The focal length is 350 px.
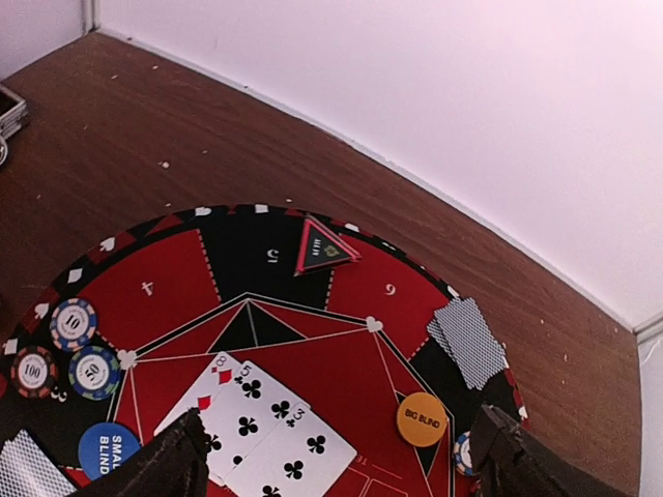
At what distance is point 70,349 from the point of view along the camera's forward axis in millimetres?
203

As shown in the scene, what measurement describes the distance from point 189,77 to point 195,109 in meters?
0.082

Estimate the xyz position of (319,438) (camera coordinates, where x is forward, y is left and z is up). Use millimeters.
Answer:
(234, 13, -143)

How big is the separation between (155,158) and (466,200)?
0.395 metres

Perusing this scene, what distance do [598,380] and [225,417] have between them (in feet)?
1.515

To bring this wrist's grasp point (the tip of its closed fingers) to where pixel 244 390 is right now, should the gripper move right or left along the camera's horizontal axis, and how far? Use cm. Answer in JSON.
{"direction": "left", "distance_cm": 6.9}

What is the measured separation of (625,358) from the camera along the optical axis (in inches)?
16.07

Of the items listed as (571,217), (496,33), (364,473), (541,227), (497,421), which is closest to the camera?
(497,421)

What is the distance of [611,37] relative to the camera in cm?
24.1

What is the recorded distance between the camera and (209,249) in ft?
0.973

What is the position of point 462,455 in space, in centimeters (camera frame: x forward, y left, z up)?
(25.0, -10.7, -17.9)

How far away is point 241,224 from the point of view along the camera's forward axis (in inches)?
12.69

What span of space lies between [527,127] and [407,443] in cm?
35.9

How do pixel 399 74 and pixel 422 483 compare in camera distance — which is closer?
pixel 422 483

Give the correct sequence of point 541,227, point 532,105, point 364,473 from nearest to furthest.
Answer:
point 364,473 → point 532,105 → point 541,227

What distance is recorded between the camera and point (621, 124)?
0.970 ft

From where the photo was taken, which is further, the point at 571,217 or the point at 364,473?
the point at 571,217

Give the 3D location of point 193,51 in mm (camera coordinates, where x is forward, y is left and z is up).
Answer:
(458, 222, 302)

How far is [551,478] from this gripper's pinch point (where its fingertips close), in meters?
0.059

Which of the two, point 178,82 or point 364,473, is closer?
point 364,473

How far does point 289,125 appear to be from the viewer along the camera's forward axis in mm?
431

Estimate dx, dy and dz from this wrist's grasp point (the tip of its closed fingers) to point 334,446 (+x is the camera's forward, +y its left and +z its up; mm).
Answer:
(142, 3, -96)

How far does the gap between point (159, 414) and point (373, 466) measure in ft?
0.542

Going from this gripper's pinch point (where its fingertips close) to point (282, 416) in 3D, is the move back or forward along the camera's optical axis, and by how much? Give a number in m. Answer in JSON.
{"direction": "forward", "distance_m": 0.144}

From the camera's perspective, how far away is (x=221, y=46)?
438 millimetres

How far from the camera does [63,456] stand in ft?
0.534

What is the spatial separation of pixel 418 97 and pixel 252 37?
0.781 ft
